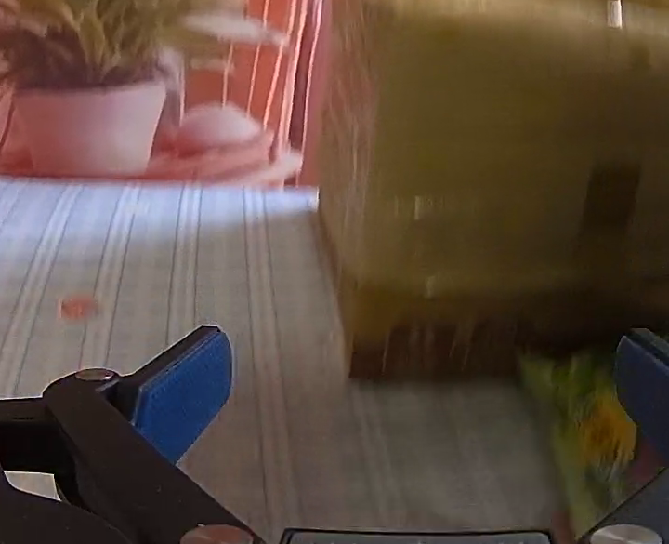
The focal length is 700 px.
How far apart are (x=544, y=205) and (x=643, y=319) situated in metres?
0.109

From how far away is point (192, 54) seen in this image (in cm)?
59.5

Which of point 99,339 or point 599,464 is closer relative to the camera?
point 599,464

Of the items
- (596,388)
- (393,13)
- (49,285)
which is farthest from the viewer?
(49,285)

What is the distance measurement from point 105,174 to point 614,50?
477mm

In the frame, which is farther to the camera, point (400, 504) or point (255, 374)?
point (255, 374)

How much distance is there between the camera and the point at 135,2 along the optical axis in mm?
543

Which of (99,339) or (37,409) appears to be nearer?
(37,409)

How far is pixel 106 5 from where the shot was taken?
535mm

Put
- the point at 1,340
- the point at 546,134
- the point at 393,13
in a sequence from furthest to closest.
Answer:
the point at 1,340 > the point at 546,134 > the point at 393,13

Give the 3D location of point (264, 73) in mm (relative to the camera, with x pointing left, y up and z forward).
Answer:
(69, 185, 637)

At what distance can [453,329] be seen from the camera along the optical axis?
0.366m

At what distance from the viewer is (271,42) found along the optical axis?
0.621m

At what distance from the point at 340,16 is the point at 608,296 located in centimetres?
21.7

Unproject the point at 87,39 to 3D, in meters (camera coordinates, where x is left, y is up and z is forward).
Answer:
(0.216, 0.190, 0.545)

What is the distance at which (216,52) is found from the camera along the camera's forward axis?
60.4cm

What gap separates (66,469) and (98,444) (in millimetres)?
16

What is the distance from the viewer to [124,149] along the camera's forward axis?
0.610m

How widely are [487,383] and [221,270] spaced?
0.635 feet

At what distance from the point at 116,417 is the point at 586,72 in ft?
0.841

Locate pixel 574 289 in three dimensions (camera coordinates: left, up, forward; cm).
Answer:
(-12.6, -1.1, 35.2)

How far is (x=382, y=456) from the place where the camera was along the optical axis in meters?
0.354

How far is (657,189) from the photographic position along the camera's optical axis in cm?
32.0
